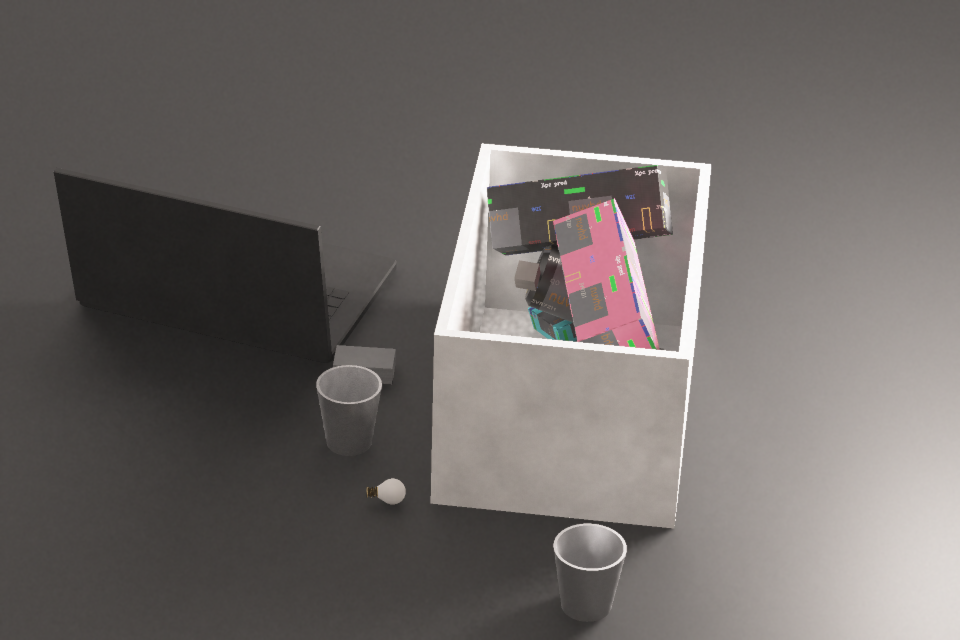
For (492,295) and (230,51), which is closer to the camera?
(492,295)

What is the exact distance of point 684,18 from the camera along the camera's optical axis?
3759mm

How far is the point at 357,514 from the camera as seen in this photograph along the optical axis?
2.84 meters

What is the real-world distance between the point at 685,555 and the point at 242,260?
0.60 m

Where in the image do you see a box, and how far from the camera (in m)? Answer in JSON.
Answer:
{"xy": [562, 197], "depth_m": 2.948}

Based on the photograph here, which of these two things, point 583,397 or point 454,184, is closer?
point 583,397

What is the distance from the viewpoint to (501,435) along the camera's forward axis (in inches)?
110.07

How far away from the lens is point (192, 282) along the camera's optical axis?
119.93 inches

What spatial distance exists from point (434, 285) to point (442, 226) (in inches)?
5.10

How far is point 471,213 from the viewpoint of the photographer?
9.589ft

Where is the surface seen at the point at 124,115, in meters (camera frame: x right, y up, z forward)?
(-0.463, 0.266, 3.501)

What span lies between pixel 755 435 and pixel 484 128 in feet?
2.34

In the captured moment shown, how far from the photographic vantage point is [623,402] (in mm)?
2752

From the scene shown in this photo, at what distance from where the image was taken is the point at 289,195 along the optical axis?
3353mm

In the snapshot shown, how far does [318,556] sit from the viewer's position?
2.78 metres

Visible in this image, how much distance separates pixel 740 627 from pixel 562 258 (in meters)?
0.44

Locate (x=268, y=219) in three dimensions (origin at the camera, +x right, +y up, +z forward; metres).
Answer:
(-0.231, 0.110, 2.934)

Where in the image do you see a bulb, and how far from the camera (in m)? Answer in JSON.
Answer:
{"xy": [388, 491], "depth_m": 2.840}
